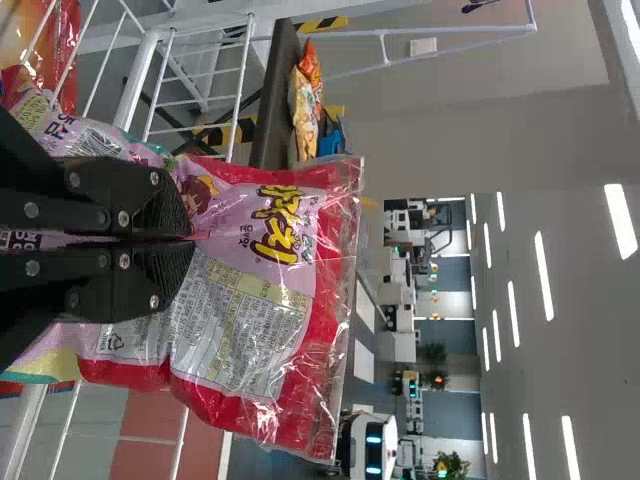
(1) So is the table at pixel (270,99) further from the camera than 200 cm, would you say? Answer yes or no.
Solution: No.
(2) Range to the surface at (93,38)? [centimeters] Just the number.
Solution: 30.9
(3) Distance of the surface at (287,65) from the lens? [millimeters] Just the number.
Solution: 1226
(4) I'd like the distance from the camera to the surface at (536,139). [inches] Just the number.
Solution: 69.0
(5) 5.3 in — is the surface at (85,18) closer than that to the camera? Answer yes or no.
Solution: No.
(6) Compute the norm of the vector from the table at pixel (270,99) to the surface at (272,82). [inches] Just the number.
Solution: 2.5
